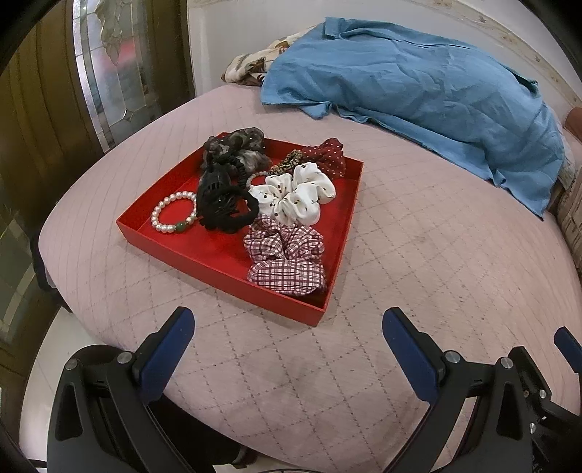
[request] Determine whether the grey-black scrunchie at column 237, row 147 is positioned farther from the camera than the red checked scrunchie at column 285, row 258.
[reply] Yes
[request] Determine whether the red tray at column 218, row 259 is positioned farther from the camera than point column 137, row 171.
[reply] No
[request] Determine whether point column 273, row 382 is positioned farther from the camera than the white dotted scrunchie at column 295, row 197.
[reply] No
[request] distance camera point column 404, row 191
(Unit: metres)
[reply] It's 0.318 metres away.
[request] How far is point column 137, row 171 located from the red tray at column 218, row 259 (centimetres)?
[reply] Around 28.4 centimetres.
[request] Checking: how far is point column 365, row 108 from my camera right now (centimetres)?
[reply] Around 49.7 centimetres.
